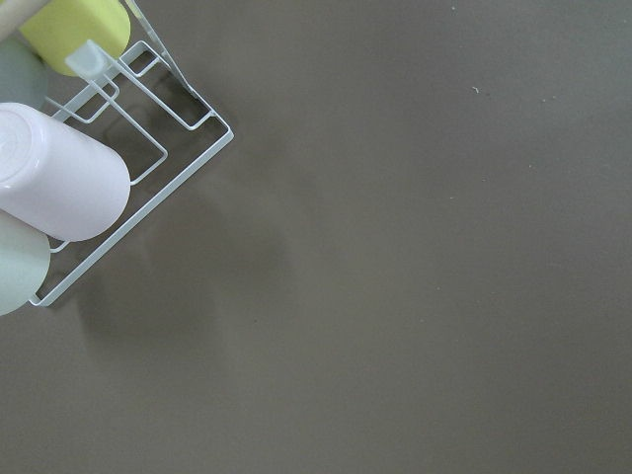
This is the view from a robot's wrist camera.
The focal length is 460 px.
Say the depth of point (x=260, y=293). Tell me briefly. Answer: I'd say 39.4 centimetres.
Please report the distance between the lens and point (x=363, y=240). Tell me briefly. Answer: That's 39.8 centimetres.
What's the depth to point (x=480, y=319)? Tell me briefly. Answer: It's about 37.8 centimetres away.
Distance from camera: which is greater, point (x=95, y=428) or point (x=1, y=178)? Tell me briefly. Answer: I'd go with point (x=95, y=428).
Tell me the distance between the camera and point (x=460, y=216). Tell me briefly. Answer: 39.7 centimetres.
Please compute the straight-line distance between point (x=598, y=342) and point (x=95, y=428). Tell me briefly. Answer: 41.7 centimetres
What's the depth to point (x=598, y=342)? Tell me briefly. Answer: The camera is 36.9 centimetres from point (x=598, y=342).
